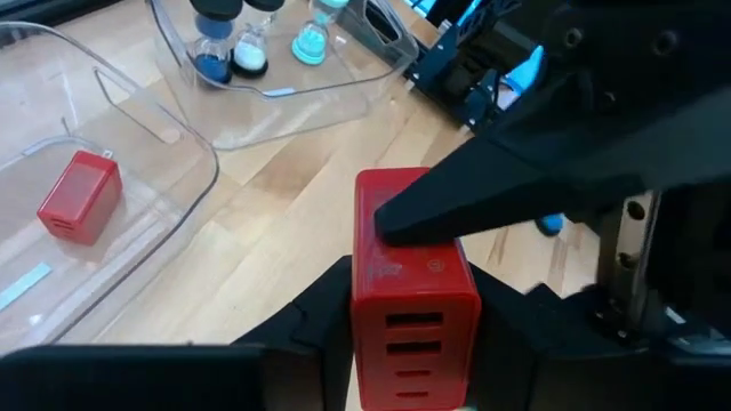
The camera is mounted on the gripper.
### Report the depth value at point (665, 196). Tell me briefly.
10.7 centimetres.

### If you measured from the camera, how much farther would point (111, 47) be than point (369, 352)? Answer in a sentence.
That's about 29.6 centimetres.

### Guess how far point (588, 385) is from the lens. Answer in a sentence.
The camera is 4.8 centimetres from point (588, 385).

